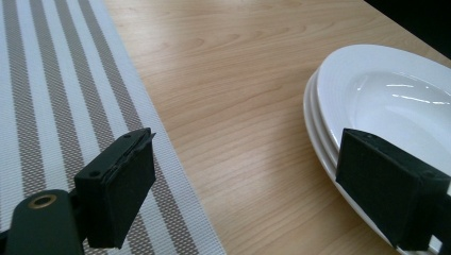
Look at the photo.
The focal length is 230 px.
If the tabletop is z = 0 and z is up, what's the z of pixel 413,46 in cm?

0.0

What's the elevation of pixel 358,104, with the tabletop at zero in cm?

3.0

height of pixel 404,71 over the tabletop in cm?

4.8

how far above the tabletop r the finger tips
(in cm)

6.5

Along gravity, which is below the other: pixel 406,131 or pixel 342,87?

pixel 406,131

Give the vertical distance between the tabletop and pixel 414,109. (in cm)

2.7

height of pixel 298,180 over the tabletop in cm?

0.0

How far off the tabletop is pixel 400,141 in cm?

2.0

